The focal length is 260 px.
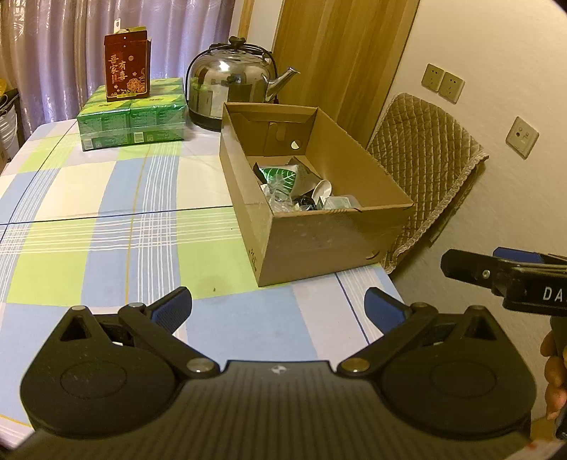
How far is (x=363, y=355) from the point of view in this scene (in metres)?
0.065

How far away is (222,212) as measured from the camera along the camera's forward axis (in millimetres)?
436

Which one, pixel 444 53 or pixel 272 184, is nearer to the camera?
pixel 272 184

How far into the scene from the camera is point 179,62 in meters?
1.246

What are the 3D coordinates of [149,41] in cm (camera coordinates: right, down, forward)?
(-28.9, -40.9, 42.9)

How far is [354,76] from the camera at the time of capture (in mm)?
804

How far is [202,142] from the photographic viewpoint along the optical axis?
588mm

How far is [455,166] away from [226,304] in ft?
2.269

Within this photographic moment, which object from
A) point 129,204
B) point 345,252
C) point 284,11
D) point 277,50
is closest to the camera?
point 345,252

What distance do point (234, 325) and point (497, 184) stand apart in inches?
29.68

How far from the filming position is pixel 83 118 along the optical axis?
1.406 feet

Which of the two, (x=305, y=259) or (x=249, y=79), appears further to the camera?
(x=249, y=79)

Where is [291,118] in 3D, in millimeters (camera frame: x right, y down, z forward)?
(26, -229, 531)

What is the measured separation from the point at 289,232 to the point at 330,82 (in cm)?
73.3

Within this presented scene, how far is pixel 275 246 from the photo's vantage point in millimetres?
293

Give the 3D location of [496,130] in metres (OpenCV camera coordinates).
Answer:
(0.613, -0.267, 0.516)

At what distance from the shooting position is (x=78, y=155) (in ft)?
1.543

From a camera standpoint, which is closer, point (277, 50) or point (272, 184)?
point (272, 184)

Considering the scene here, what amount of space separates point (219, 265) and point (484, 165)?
752 mm

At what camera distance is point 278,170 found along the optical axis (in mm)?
425

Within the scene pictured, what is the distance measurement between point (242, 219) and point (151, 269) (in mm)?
151

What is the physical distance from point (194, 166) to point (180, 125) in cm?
12.3

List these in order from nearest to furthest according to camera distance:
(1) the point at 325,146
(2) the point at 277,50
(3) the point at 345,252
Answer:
(3) the point at 345,252 < (1) the point at 325,146 < (2) the point at 277,50
